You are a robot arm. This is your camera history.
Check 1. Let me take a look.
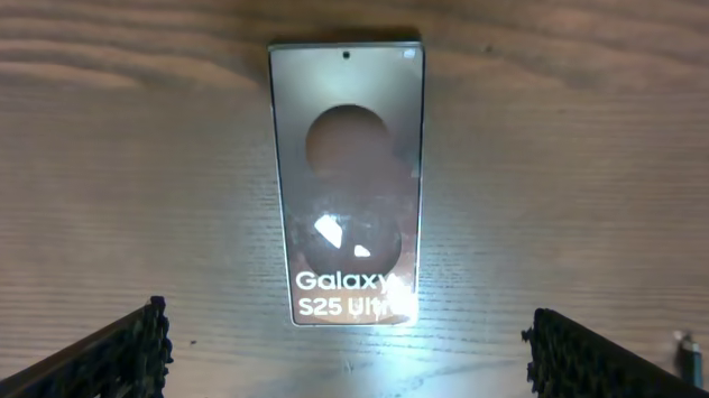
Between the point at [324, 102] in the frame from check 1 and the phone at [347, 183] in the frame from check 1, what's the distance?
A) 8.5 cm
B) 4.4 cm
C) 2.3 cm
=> B
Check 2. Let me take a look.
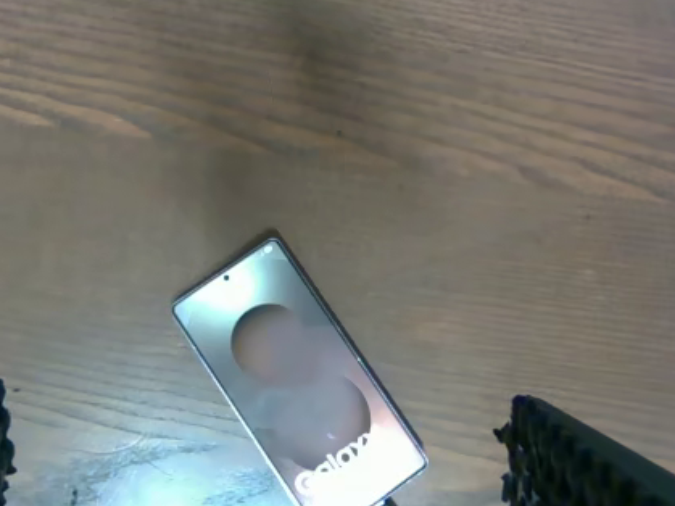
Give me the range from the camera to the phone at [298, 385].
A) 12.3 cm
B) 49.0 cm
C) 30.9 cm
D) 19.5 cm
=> C
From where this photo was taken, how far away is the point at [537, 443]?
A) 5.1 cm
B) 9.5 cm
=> B
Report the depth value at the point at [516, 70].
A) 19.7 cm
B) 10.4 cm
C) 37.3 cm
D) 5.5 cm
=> C
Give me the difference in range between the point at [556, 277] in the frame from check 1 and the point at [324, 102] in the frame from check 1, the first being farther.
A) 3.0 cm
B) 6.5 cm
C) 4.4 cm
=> C
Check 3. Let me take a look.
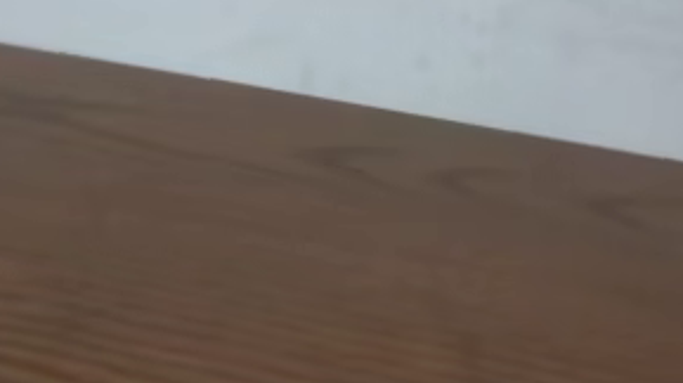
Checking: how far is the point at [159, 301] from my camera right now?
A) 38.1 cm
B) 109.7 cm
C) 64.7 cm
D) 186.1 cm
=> A
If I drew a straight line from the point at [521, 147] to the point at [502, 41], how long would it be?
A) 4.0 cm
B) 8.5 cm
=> B
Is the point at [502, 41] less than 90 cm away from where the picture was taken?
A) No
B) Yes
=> B
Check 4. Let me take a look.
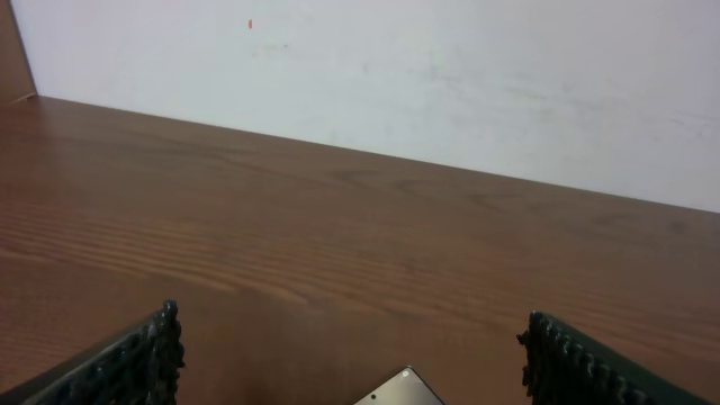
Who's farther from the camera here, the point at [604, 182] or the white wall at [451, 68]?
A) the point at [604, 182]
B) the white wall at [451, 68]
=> A
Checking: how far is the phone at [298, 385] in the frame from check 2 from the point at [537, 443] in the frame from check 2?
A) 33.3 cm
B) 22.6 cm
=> B
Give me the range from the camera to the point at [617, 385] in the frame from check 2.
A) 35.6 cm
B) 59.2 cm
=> A
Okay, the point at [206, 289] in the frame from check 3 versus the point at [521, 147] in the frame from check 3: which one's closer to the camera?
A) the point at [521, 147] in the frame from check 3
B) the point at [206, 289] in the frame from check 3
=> B
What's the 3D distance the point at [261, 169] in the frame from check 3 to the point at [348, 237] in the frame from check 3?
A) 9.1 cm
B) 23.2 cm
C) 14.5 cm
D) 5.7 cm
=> A
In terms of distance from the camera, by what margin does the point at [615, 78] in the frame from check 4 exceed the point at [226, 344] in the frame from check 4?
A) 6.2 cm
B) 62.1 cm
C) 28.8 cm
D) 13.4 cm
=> C
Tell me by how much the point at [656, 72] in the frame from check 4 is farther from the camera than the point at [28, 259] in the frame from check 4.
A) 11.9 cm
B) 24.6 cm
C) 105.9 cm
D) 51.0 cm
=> B
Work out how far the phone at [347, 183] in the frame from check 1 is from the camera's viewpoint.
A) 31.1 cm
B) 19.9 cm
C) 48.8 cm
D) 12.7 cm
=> B
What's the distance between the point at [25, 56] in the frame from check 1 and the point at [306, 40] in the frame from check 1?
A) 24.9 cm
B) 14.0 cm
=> B
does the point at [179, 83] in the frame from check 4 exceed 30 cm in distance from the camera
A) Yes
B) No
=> A
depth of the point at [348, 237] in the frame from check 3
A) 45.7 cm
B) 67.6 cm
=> A
